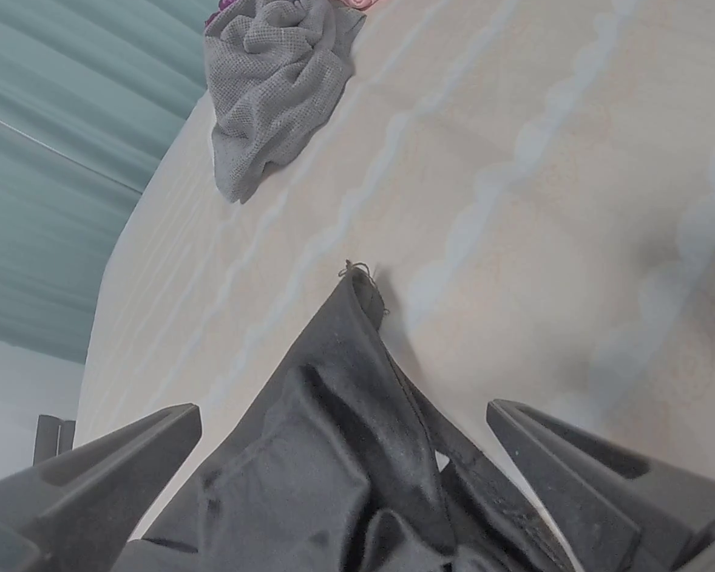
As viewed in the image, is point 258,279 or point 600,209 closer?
point 600,209

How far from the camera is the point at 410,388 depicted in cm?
13.1

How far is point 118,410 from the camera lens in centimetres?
39.7

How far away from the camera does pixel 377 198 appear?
177 mm

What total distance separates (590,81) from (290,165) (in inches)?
8.83

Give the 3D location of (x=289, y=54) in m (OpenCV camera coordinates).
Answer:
(-0.054, -0.189, 0.213)

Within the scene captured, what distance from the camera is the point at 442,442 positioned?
115 millimetres

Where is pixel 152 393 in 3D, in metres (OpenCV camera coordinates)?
(-0.238, 0.132, 0.320)

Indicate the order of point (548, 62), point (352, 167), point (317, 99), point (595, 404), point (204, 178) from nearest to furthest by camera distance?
point (595, 404)
point (548, 62)
point (352, 167)
point (317, 99)
point (204, 178)

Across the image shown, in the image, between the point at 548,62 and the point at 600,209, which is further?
the point at 548,62

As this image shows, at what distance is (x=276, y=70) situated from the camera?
22.2 centimetres

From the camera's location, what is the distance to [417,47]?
19.8 cm

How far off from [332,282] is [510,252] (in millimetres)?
98

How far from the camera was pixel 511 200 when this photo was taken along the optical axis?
12.3 cm

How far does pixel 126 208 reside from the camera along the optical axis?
4.486 ft

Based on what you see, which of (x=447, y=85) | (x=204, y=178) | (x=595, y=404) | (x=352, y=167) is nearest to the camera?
(x=595, y=404)

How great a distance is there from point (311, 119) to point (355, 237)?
126 millimetres

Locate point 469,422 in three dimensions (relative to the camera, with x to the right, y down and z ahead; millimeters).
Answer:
(43, 52, 113)

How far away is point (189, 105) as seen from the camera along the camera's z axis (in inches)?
45.69

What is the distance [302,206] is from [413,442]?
172mm

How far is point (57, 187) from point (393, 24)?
70.25 inches

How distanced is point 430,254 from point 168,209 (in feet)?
1.87
